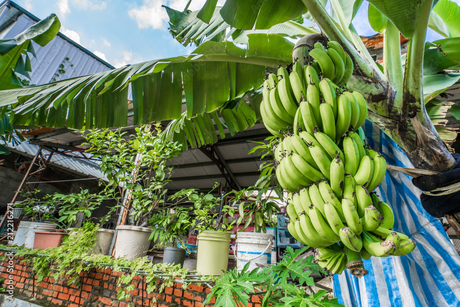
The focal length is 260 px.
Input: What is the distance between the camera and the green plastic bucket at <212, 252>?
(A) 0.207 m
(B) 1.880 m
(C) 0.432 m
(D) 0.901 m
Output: B
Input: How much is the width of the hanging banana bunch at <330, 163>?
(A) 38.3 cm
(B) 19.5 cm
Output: A
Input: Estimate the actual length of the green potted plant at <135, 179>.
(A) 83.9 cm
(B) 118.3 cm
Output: B
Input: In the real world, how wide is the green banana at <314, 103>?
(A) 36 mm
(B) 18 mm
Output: A
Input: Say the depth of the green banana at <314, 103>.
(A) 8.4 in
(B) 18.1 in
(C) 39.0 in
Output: C
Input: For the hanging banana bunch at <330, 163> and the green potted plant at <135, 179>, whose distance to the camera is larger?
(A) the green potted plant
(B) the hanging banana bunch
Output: A
